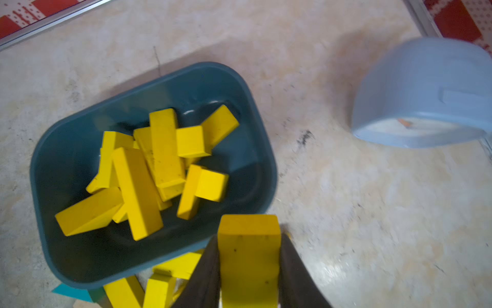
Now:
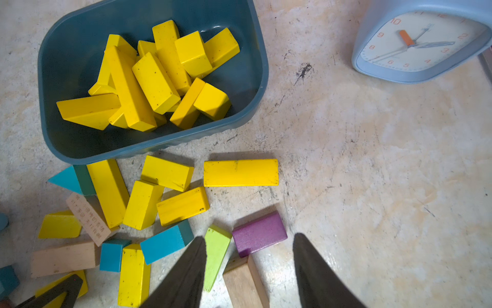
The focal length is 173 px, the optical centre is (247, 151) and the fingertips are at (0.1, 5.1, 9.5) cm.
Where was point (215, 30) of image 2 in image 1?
[212, 107]
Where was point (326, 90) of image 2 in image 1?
[328, 156]
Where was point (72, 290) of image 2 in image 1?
out of view
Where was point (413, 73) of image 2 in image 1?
[410, 139]
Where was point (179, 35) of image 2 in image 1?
[177, 122]
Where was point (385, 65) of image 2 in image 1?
[382, 132]
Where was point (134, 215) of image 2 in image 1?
out of view
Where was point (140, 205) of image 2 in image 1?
[157, 304]
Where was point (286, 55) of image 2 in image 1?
[285, 123]
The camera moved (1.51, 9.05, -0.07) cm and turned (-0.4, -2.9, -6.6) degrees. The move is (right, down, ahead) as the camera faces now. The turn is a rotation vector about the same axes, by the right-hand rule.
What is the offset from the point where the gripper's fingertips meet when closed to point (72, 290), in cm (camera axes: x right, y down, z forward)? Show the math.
Same point in image 1: out of view, so can't triangulate
Estimated depth ≈ 20.3 cm
Right of the camera ≈ -20.7 cm
Down from the camera ≈ 15.3 cm
Offset = (right, down, depth) - fingertips = (-20.7, 15.3, 20.3) - (0.1, 5.1, 9.5) = (-20.8, 10.2, 10.8) cm
Would closing now pinch that exact spot? no
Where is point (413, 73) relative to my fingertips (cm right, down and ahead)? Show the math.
Same point in image 1: (410, 139)
Lens distortion: small
Without the rotation = (410, 139) rotated by (0.4, 2.9, 6.6) degrees = (428, 157)
Disparity in y = 157 - 73 = 84 px
Pixels from centre = 157 - 151 = 6 px
Depth = (focal length * move down - pixels from centre * move ahead) / disparity = (173 * 9.05 - 6 * (-0.07)) / 84 = (1565.65 - (-0.42)) / 84 = 1566.07 / 84 = 18.6 cm
Right of the camera ≈ 18.0 cm
Down from the camera ≈ -7.9 cm
Offset = (right, down, depth) - fingertips = (18.0, -7.9, 18.6) - (0.1, 5.1, 9.5) = (17.9, -13.0, 9.1) cm
Would closing now pinch that exact spot? no
